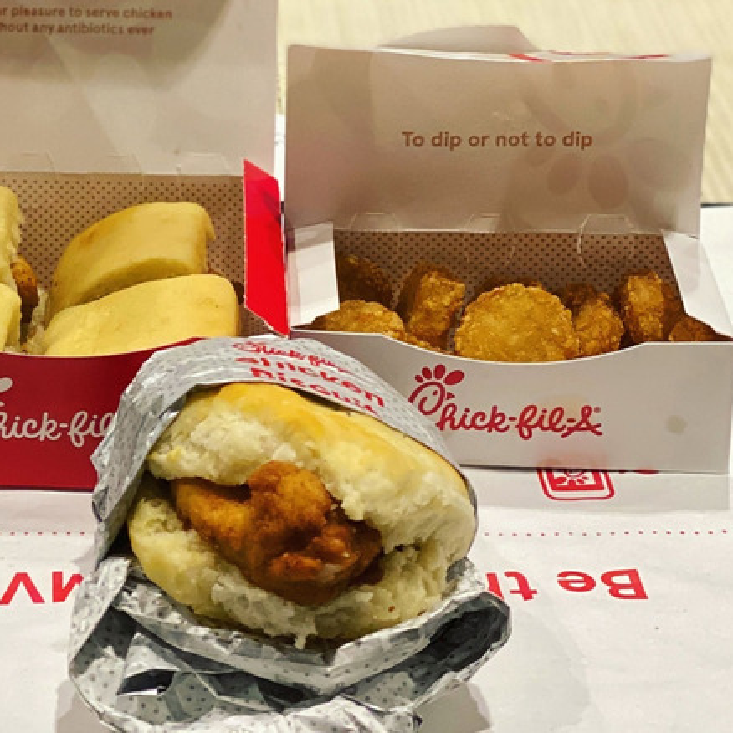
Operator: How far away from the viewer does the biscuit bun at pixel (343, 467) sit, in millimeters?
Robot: 544
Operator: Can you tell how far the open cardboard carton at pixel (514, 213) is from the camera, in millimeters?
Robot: 747
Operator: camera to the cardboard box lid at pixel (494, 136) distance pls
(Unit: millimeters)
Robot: 731
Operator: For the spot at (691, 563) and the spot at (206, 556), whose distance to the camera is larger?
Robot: spot at (691, 563)
